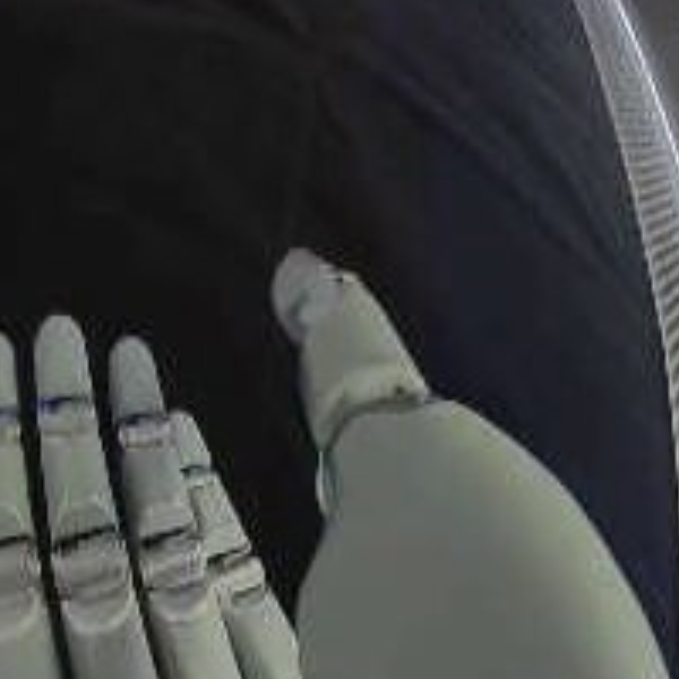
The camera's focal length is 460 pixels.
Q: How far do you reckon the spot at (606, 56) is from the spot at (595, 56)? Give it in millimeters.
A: Going straight from the spot at (606, 56) to the spot at (595, 56) covers 47 mm.
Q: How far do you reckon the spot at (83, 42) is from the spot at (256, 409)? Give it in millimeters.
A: Going straight from the spot at (83, 42) to the spot at (256, 409) covers 503 mm.
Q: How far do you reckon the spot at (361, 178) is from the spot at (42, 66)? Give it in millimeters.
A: Going straight from the spot at (361, 178) to the spot at (42, 66) covers 503 mm.
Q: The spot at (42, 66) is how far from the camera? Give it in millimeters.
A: From the lens, the spot at (42, 66) is about 525 mm away.
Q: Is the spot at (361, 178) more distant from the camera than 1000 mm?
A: no
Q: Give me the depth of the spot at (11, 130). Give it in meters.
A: The estimated depth of the spot at (11, 130) from the camera is 0.478 m.
